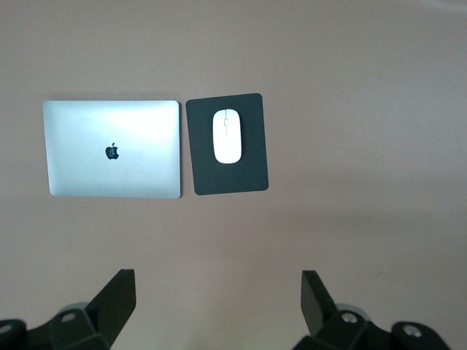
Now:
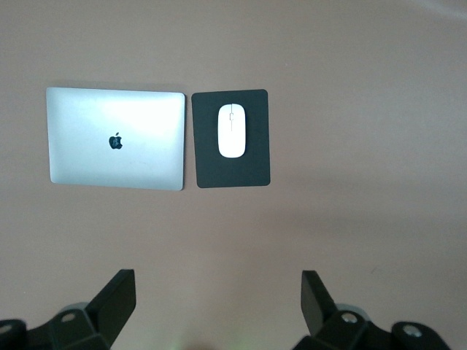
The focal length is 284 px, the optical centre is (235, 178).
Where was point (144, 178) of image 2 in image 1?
[142, 187]
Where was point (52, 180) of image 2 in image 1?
[52, 192]
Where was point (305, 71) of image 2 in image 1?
[299, 72]
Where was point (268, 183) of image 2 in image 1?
[266, 187]
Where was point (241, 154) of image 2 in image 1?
[238, 159]
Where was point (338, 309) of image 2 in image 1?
on the gripper
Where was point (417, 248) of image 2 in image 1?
[423, 249]
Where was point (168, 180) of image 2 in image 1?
[166, 188]
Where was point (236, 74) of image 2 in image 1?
[229, 79]
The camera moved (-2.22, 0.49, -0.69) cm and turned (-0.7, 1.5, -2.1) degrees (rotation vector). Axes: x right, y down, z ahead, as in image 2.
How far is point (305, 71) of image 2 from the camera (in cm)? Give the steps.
In image 1: (299, 72)
Lens distortion: small
Corrected for the turn = (299, 72) rotated by (0.7, -1.5, 2.1) degrees = (295, 71)
Shift in x = 295 - 305 = -10 px
Pixels from centre = 295 - 235 = 60 px
Depth = (focal length * move right - pixels from centre * move ahead) / shift = (284 * (-2.22) - 60 * (-0.69)) / (-10) = (-630.48 - (-41.4)) / (-10) = -589.08 / (-10) = 58.9 cm
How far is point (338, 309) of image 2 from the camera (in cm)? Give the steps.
In image 1: it moves with the camera, so can't triangulate
Estimated depth ~ 11.6 cm
